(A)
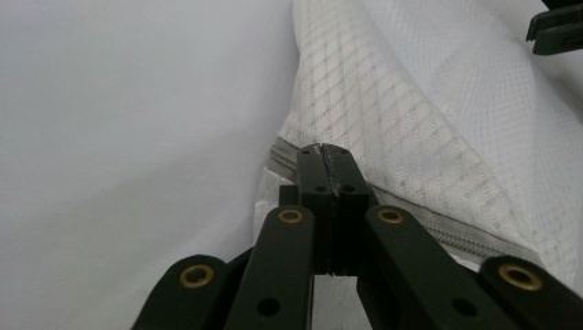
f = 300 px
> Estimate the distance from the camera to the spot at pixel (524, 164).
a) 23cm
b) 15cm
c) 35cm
a)
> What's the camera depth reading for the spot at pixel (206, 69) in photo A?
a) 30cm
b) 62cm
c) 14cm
c)
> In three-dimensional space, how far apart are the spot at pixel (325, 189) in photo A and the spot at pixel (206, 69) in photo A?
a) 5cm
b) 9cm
b)
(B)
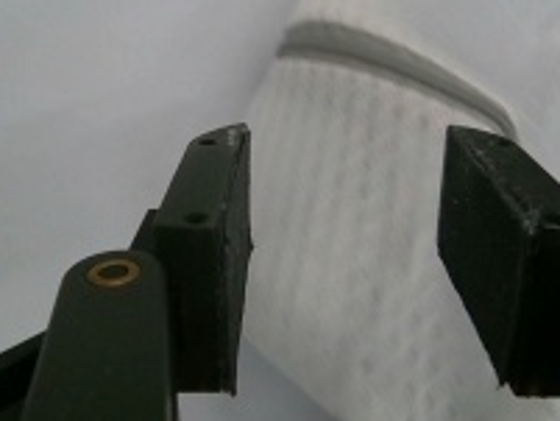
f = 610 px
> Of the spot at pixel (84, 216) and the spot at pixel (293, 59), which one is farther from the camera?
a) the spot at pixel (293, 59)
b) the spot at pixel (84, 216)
a)
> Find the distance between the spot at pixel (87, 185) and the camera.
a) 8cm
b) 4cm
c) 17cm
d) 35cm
c)
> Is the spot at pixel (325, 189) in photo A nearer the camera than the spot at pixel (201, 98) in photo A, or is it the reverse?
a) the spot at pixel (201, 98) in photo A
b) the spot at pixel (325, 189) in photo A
b)
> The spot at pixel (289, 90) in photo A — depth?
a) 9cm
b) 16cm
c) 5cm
b)
